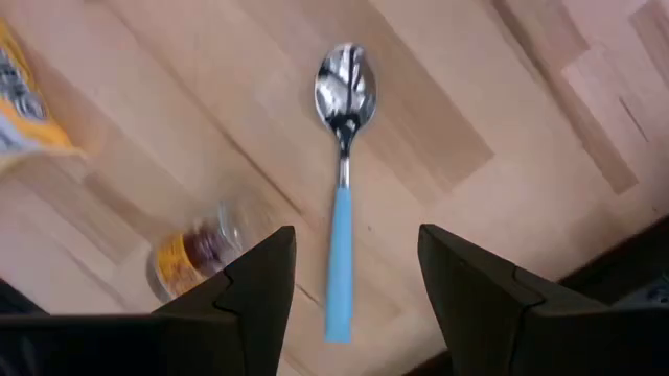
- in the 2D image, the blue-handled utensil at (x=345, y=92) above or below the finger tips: above
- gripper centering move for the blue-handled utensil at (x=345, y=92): left 0 cm, up 4 cm
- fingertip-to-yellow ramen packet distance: 17 cm
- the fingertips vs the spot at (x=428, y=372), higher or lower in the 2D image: higher
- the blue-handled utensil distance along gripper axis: 7 cm
